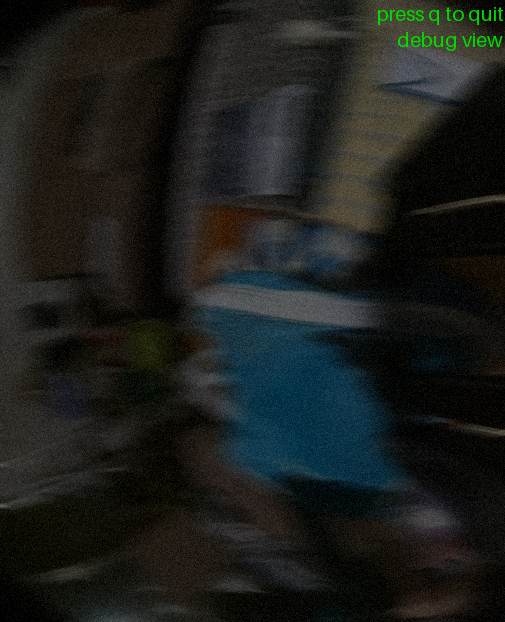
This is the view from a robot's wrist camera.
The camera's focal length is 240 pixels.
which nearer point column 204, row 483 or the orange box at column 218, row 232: the orange box at column 218, row 232
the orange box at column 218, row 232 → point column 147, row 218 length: 0.71 meters
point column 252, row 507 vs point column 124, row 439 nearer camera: point column 252, row 507
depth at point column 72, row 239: 1.00 meters
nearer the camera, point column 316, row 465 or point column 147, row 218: point column 316, row 465
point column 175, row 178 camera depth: 0.80 meters
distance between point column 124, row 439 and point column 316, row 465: 1.52 meters
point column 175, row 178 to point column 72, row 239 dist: 0.76 meters
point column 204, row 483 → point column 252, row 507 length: 0.27 meters
